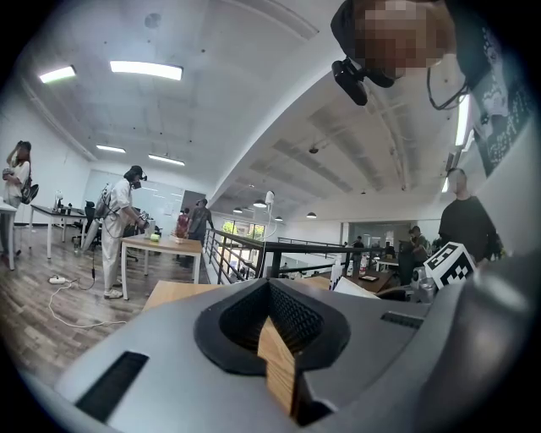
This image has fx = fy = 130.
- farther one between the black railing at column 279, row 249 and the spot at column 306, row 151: spot at column 306, row 151
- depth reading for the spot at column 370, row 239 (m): 5.2
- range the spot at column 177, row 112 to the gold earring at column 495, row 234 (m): Gold earring not found
